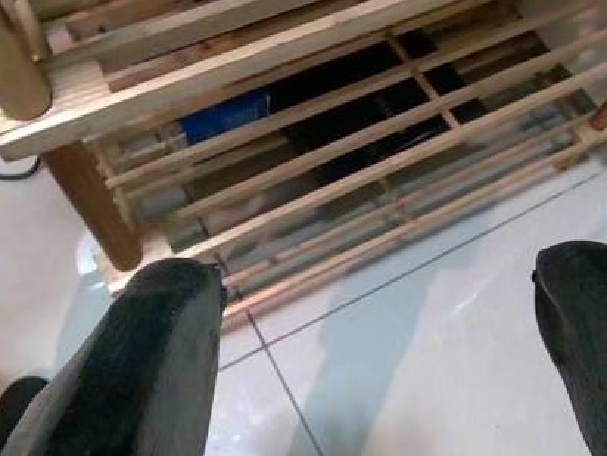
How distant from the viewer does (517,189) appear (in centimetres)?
78.3

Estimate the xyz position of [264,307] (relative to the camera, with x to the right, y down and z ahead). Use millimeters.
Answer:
(-46, 95, 713)

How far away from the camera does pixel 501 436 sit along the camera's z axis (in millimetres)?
658

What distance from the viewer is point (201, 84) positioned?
0.278 m

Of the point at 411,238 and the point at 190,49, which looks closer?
the point at 190,49

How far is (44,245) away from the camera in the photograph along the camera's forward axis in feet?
2.411

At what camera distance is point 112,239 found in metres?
0.402

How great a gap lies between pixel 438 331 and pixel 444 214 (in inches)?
5.57

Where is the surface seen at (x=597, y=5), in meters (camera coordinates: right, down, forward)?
(0.301, -0.228, 0.584)

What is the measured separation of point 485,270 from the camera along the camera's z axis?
738 mm

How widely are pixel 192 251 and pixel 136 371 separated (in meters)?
0.401

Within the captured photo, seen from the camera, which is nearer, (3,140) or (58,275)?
(3,140)

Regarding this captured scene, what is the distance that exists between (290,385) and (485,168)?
1.152 feet

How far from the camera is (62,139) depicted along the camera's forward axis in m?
0.266

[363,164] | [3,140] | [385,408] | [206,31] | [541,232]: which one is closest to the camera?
[3,140]

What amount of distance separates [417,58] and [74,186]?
1.117 feet

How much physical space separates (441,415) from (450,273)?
0.173 meters

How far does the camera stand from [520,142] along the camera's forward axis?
791 millimetres

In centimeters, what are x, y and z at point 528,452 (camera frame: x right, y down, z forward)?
(25.3, 25.3, 65.0)

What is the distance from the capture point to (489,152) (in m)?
0.789

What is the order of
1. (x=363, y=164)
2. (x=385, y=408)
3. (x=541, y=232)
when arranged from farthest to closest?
(x=541, y=232), (x=385, y=408), (x=363, y=164)

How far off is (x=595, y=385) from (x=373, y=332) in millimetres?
636

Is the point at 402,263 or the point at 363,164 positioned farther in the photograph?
the point at 402,263
